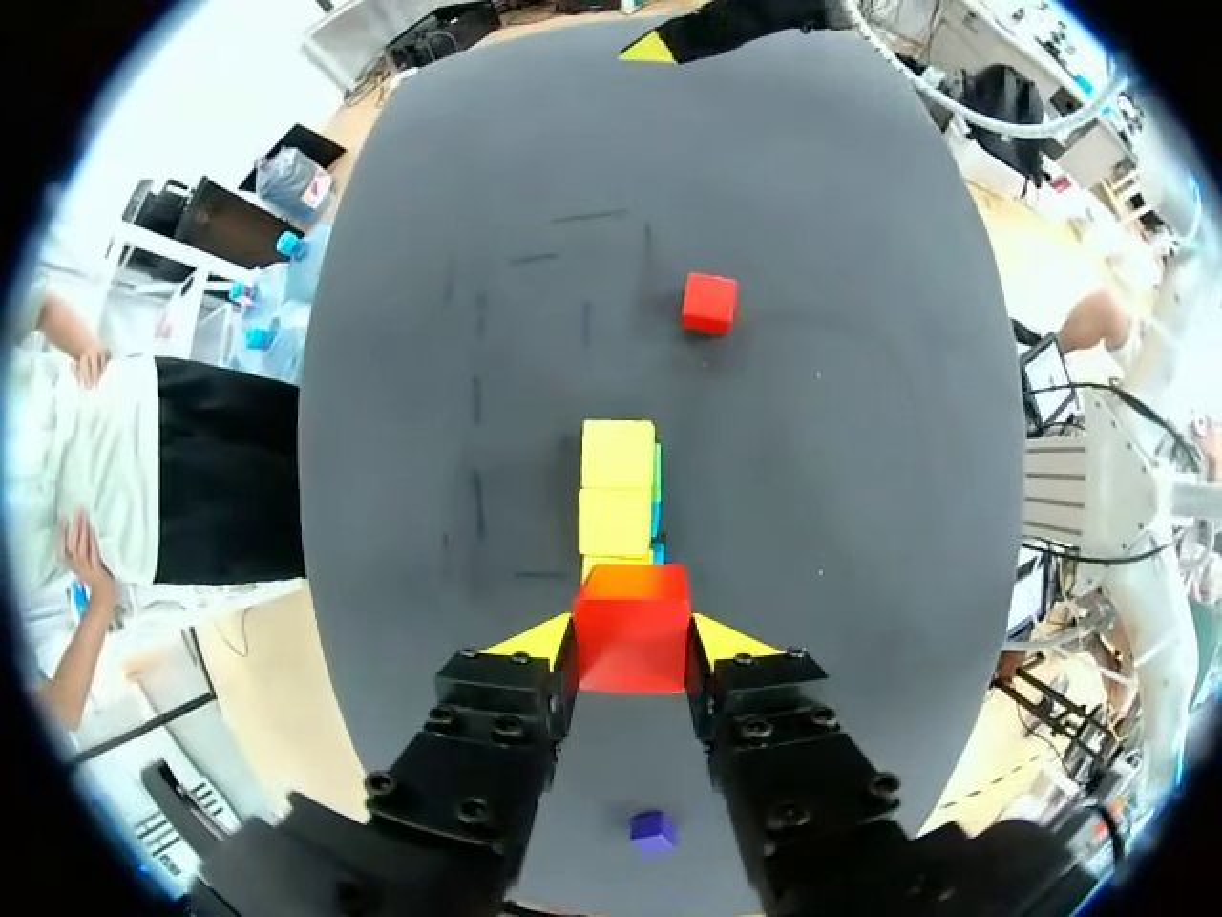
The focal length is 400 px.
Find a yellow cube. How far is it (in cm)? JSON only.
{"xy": [617, 447], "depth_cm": 17.5}
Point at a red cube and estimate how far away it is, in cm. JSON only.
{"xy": [711, 297], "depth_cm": 22.8}
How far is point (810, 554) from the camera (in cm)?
25.2
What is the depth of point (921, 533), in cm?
24.2
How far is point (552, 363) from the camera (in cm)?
26.9
